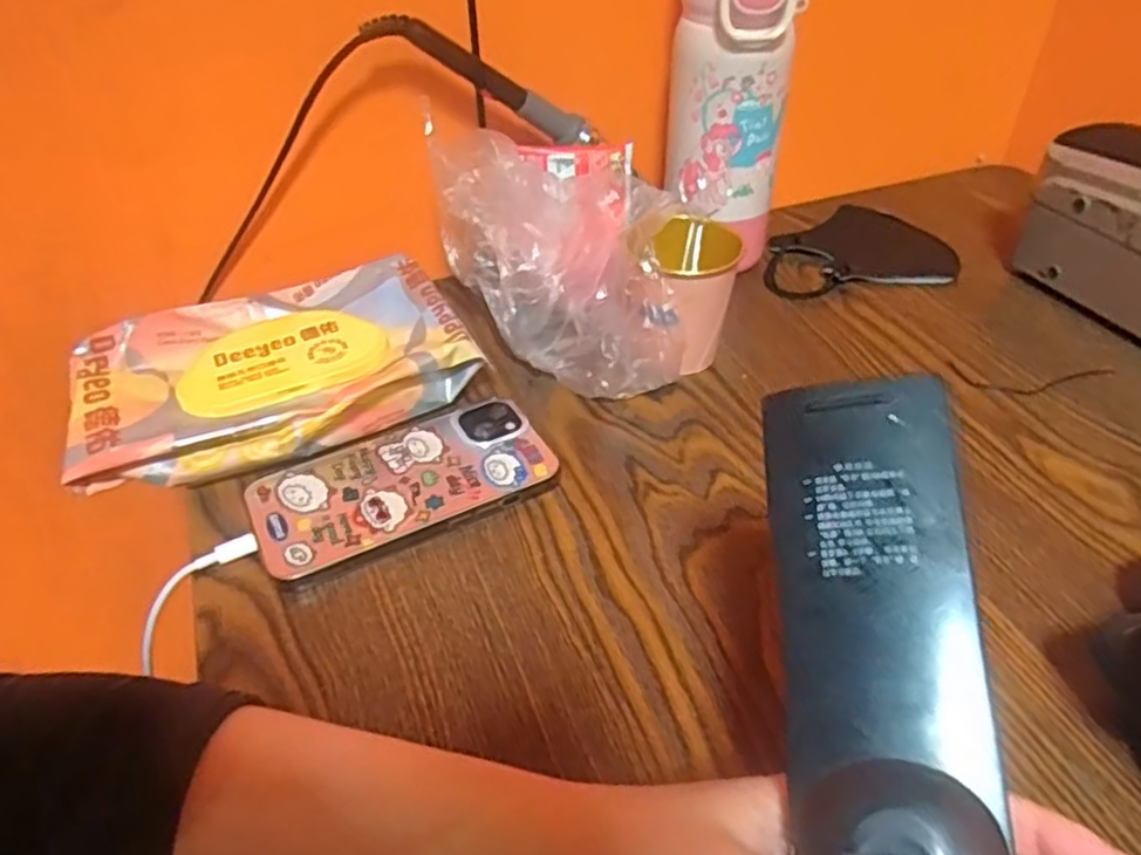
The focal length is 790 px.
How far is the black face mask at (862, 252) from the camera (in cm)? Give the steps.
Edges: (763, 274), (958, 254)
True span across the view ≈ 14.4 cm
Span in the image = √((958 - 763)² + (274 - 254)²) = 196 px
Distance from the camera = focal length × true span / span in the image = 790 × 14.4 / 196 = 58.0 cm
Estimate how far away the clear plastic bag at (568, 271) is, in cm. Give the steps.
Edges: (424, 106), (673, 382)
True span across the view ≈ 22.0 cm
Span in the image = √((673 - 424)² + (382 - 106)²) = 372 px
Distance from the camera = focal length × true span / span in the image = 790 × 22.0 / 372 = 46.7 cm
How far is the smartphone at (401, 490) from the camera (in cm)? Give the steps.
Edges: (256, 541), (543, 440)
True span across the view ≈ 15.8 cm
Span in the image = √((543 - 256)² + (541 - 440)²) = 304 px
Distance from the camera = focal length × true span / span in the image = 790 × 15.8 / 304 = 41.1 cm
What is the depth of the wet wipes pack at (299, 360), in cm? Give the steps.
Edges: (63, 452), (481, 352)
True span across the view ≈ 24.6 cm
Span in the image = √((481 - 63)² + (452 - 352)²) = 430 px
Distance from the camera = focal length × true span / span in the image = 790 × 24.6 / 430 = 45.2 cm
